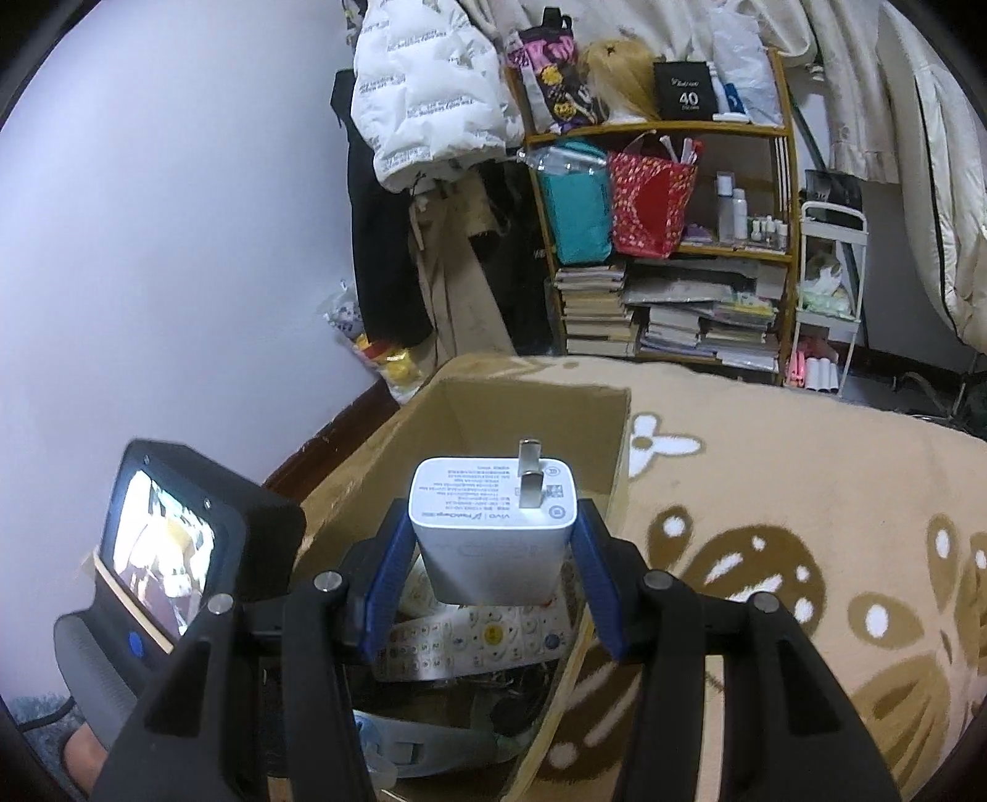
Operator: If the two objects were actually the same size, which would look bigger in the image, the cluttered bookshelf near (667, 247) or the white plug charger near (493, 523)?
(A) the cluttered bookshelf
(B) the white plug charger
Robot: B
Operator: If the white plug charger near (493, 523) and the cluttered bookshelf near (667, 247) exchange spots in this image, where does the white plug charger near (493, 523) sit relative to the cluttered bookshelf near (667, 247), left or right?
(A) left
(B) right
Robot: B
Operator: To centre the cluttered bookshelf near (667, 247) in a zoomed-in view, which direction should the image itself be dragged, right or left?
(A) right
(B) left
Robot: B
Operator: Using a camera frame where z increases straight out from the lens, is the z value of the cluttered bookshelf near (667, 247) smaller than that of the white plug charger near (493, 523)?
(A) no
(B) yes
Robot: A
